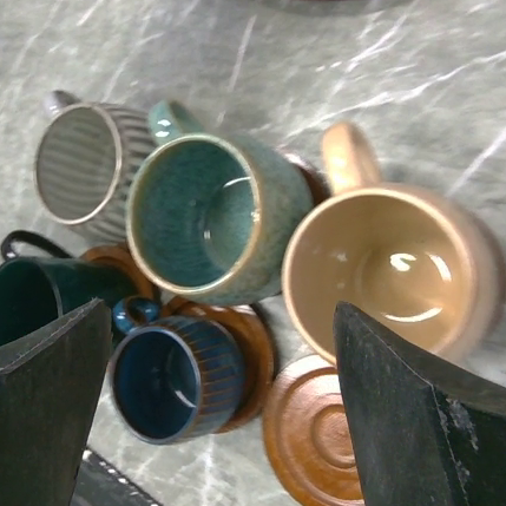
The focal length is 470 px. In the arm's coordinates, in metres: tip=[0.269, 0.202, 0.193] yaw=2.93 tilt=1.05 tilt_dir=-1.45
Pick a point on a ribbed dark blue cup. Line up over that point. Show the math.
Ribbed dark blue cup: at (177, 368)
Going straight down, the gripper lands at: (370, 301)
Offset right in the picture ≈ -0.143 m
Offset up in the picture ≈ -0.052 m
Picture right, in the arm's axes = (cos(yaw), sin(yaw)) = (cos(2.93), sin(2.93)) = (-0.978, 0.210)
Picture up, in the arm's axes = (-sin(yaw), cos(yaw)) = (-0.210, -0.978)
Move = offset right · picture right + offset up · picture up = -0.143 · (-0.978, 0.210) + (-0.052) · (-0.210, -0.978) = (0.151, 0.021) m
Target = tip + move = (0.269, 0.202) + (0.151, 0.021) = (0.420, 0.223) m
Distance to move = √(0.151² + 0.021²) = 0.152 m
Already lined up (within 0.02 m)? 0.152 ≥ 0.02, so no
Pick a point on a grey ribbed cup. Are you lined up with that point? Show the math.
Grey ribbed cup: at (93, 149)
Going straight down, the gripper lands at: (370, 301)
Offset right in the picture ≈ -0.198 m
Offset up in the picture ≈ 0.118 m
Picture right, in the arm's axes = (cos(yaw), sin(yaw)) = (cos(2.93), sin(2.93)) = (-0.978, 0.210)
Picture up, in the arm's axes = (-sin(yaw), cos(yaw)) = (-0.210, -0.978)
Move = offset right · picture right + offset up · picture up = -0.198 · (-0.978, 0.210) + 0.118 · (-0.210, -0.978) = (0.169, -0.157) m
Target = tip + move = (0.269, 0.202) + (0.169, -0.157) = (0.438, 0.045) m
Distance to move = √(0.169² + (-0.157)²) = 0.231 m
Lined up (within 0.02 m)? 0.231 ≥ 0.02, so no
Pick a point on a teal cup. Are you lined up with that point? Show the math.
Teal cup: at (217, 203)
Going straight down, the gripper lands at: (370, 301)
Offset right in the picture ≈ -0.102 m
Offset up in the picture ≈ 0.070 m
Picture right, in the arm's axes = (cos(yaw), sin(yaw)) = (cos(2.93), sin(2.93)) = (-0.978, 0.210)
Picture up, in the arm's axes = (-sin(yaw), cos(yaw)) = (-0.210, -0.978)
Move = offset right · picture right + offset up · picture up = -0.102 · (-0.978, 0.210) + 0.070 · (-0.210, -0.978) = (0.085, -0.090) m
Target = tip + move = (0.269, 0.202) + (0.085, -0.090) = (0.354, 0.112) m
Distance to move = √(0.085² + (-0.090)²) = 0.124 m
Lined up (within 0.02 m)? 0.124 ≥ 0.02, so no
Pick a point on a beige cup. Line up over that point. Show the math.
Beige cup: at (392, 249)
Going straight down, the gripper lands at: (370, 301)
Offset right in the picture ≈ 0.018 m
Offset up in the picture ≈ 0.032 m
Picture right, in the arm's axes = (cos(yaw), sin(yaw)) = (cos(2.93), sin(2.93)) = (-0.978, 0.210)
Picture up, in the arm's axes = (-sin(yaw), cos(yaw)) = (-0.210, -0.978)
Move = offset right · picture right + offset up · picture up = 0.018 · (-0.978, 0.210) + 0.032 · (-0.210, -0.978) = (-0.024, -0.028) m
Target = tip + move = (0.269, 0.202) + (-0.024, -0.028) = (0.245, 0.174) m
Distance to move = √((-0.024)² + (-0.028)²) = 0.037 m
Already lined up (within 0.02 m)? 0.037 ≥ 0.02, so no
